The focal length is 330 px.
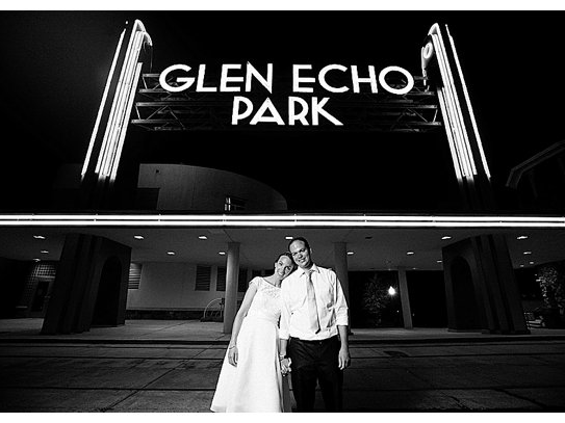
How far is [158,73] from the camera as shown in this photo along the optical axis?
14.8 metres

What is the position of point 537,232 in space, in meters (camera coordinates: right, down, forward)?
(8.19, 0.67, 10.18)

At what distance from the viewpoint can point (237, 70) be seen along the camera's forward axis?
14829 mm

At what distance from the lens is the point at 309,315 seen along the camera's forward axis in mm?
2673

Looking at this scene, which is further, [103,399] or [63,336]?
[63,336]

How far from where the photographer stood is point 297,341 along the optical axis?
8.79 feet

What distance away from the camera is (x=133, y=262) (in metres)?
19.1

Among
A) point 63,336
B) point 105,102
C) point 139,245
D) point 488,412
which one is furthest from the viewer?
point 139,245

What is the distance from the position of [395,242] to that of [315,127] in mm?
5397

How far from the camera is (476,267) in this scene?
433 inches

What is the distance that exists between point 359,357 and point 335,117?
9.08 m

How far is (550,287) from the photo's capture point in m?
15.6

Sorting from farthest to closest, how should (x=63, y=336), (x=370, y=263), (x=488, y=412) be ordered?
(x=370, y=263), (x=63, y=336), (x=488, y=412)

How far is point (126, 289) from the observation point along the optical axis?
48.0ft

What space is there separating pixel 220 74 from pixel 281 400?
1444 centimetres

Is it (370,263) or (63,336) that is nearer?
(63,336)

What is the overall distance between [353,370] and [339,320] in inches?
138

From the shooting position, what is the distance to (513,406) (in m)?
3.51

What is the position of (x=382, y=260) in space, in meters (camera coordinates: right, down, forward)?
(5.09, 2.49, 16.40)

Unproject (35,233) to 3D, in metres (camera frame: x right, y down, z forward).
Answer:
(-8.31, 0.74, 11.34)

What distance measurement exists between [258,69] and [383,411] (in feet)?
45.8

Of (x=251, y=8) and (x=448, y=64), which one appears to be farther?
(x=448, y=64)

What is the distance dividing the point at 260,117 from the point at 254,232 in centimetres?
455
